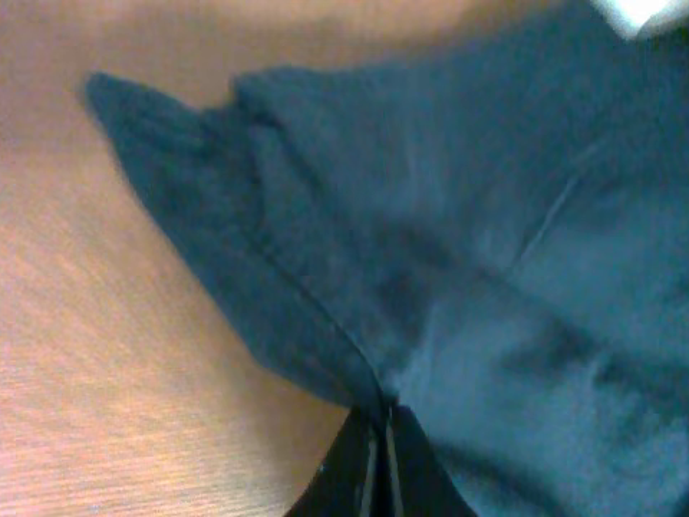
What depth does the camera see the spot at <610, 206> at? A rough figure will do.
approx. 0.25m
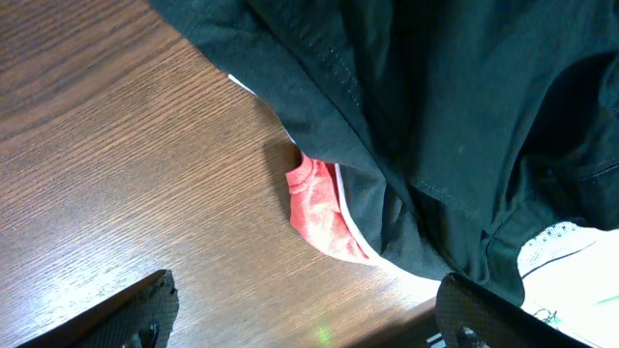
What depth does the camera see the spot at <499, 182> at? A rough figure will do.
approx. 0.21m
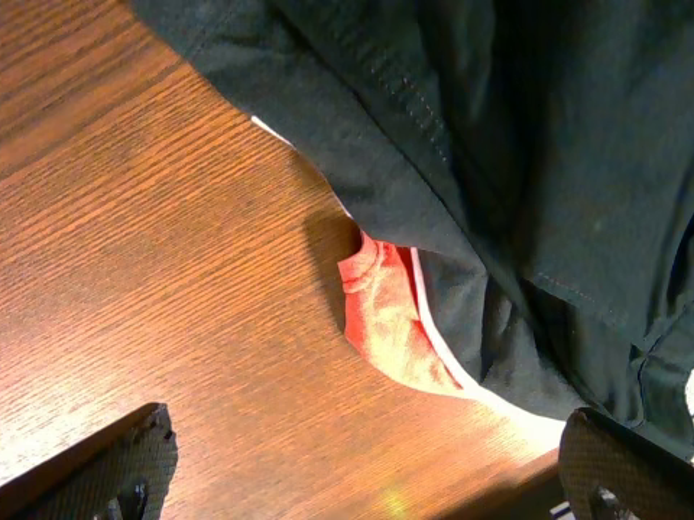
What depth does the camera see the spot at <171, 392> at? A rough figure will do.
approx. 0.23m
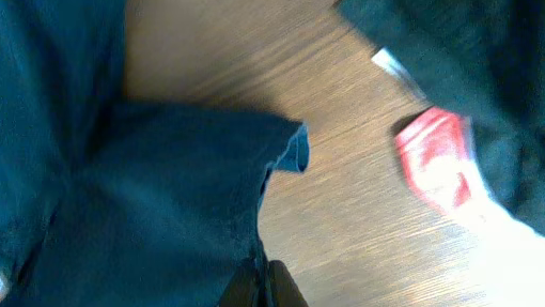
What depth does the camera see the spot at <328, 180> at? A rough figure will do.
approx. 0.32m
